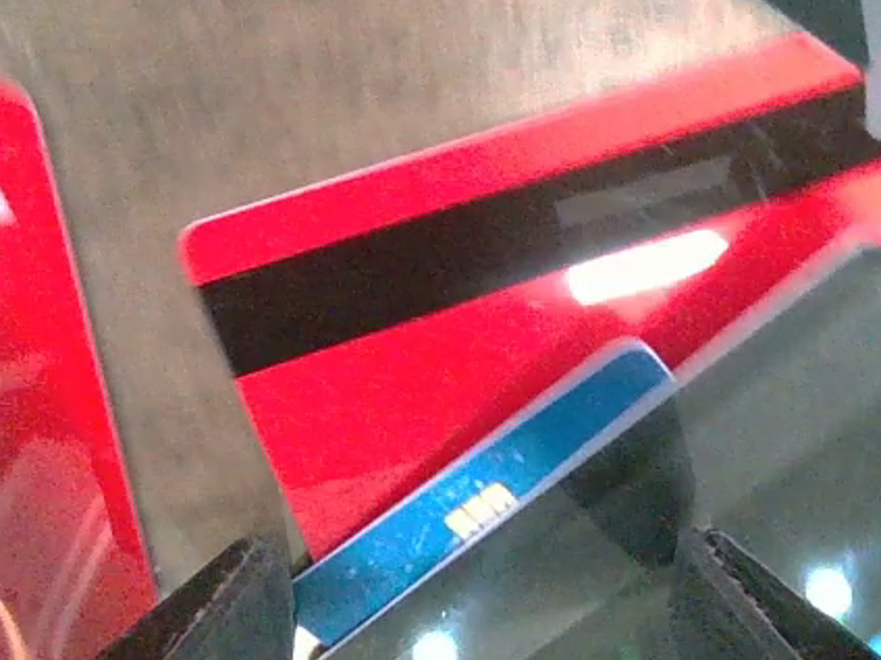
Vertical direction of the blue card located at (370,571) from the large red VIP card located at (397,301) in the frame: down
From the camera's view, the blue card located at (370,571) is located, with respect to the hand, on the left.
